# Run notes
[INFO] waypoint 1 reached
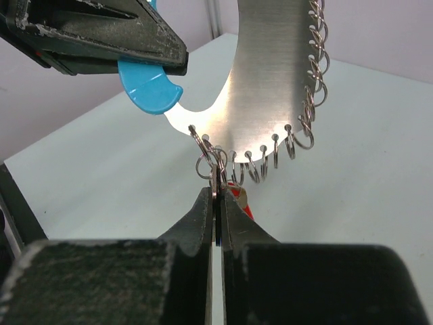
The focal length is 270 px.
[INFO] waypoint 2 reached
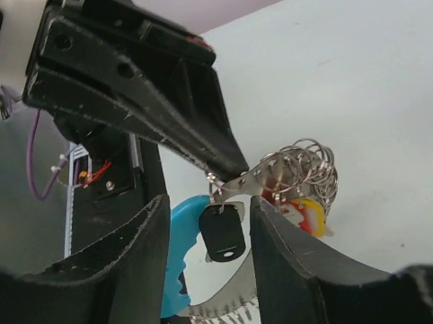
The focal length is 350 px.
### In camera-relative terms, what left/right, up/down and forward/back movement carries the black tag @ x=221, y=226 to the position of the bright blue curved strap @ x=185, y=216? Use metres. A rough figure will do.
Left: 0.02 meters; up: 0.01 meters; forward: 0.00 meters.

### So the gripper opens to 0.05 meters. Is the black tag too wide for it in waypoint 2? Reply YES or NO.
NO.

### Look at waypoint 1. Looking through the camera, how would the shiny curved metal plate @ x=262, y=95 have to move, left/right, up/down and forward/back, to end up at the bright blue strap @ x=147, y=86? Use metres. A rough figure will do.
Left: 0.07 meters; up: 0.00 meters; back: 0.00 meters.

